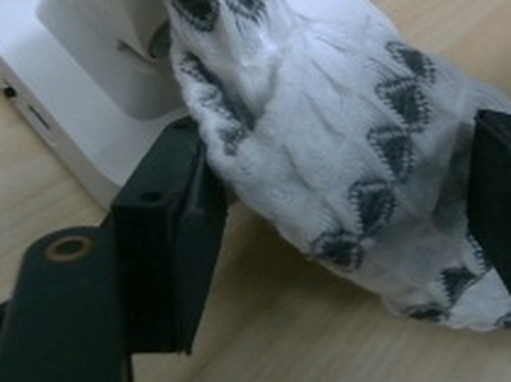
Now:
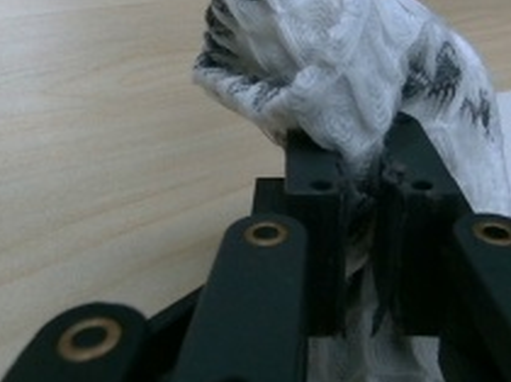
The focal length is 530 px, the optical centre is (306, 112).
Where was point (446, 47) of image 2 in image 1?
moved
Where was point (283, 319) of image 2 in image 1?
on the gripper
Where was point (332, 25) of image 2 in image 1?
moved
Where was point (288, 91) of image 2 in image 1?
moved
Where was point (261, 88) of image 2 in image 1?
moved
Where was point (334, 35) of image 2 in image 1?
moved
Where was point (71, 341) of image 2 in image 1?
on the gripper
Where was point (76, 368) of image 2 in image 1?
on the gripper
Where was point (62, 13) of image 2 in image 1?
out of view
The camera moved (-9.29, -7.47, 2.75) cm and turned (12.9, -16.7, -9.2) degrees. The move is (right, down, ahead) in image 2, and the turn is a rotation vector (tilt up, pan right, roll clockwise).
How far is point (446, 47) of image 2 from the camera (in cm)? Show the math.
Same point in image 1: it moved, so can't triangulate
Estimated depth ≈ 10.8 cm
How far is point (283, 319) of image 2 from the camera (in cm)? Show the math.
Same point in image 1: it moves with the camera, so can't triangulate
Estimated depth ≈ 5.5 cm
